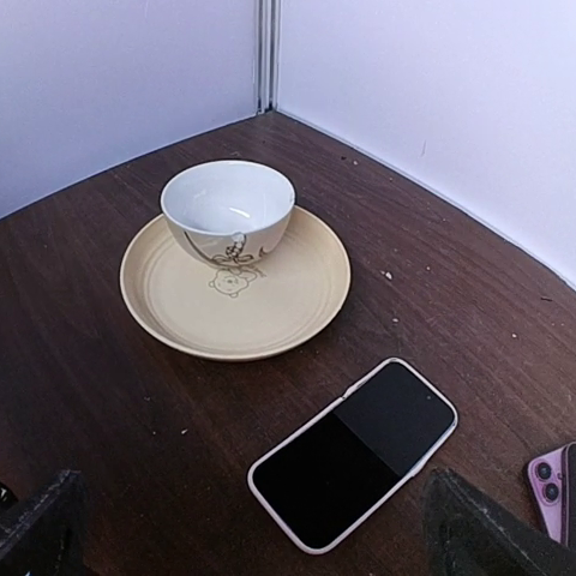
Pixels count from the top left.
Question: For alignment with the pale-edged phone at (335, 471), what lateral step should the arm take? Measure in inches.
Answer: right 2.1in

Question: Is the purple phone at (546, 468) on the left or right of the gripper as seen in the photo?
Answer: right

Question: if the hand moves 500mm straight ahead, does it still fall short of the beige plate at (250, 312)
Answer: no

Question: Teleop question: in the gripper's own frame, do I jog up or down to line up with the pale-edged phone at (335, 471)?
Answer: down

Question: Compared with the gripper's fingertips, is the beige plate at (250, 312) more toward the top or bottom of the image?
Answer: top

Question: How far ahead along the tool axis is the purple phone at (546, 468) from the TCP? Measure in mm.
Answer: 92mm

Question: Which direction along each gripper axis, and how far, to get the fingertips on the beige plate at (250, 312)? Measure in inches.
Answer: left 0.1in; down 2.8in; forward 9.5in

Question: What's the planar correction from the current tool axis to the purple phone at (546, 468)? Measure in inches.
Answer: right 8.7in; down 5.1in

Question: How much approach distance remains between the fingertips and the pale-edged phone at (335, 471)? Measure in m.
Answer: 0.111m

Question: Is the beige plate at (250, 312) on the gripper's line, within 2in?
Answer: no

